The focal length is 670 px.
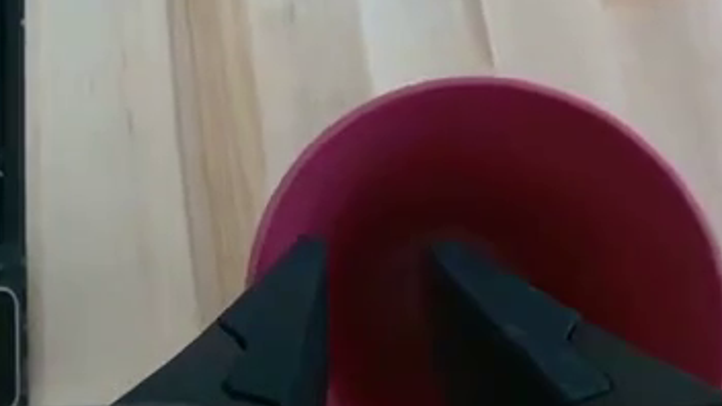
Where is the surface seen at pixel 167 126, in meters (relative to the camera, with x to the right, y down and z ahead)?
(-0.076, -0.030, 0.256)

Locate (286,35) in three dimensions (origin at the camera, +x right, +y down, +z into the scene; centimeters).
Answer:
(-3.0, -6.6, 25.8)

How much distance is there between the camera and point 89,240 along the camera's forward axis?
25.1cm

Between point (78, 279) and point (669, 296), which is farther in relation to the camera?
point (78, 279)

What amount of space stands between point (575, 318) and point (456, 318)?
0.02 metres

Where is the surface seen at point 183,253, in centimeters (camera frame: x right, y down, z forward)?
(-6.6, 1.8, 24.7)

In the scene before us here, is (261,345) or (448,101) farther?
(448,101)

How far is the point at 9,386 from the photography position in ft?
0.74

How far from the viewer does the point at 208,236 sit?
24.7 centimetres

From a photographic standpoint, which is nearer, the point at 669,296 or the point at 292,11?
the point at 669,296

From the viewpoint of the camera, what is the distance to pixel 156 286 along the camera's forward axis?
24.5 centimetres

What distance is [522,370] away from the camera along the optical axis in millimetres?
73

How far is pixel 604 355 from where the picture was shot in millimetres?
72

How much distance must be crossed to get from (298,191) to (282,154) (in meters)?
0.13

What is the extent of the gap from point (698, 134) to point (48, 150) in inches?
9.57

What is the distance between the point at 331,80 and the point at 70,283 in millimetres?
124

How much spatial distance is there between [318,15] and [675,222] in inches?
6.91

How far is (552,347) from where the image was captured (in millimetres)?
73

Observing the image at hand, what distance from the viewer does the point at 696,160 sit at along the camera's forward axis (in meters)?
0.24

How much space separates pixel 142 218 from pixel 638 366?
0.696ft

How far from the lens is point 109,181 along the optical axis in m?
0.25

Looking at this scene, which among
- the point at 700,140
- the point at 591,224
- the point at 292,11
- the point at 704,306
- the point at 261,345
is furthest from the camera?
the point at 292,11

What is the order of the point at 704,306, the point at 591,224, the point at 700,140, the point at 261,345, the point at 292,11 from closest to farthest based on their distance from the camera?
the point at 261,345
the point at 704,306
the point at 591,224
the point at 700,140
the point at 292,11
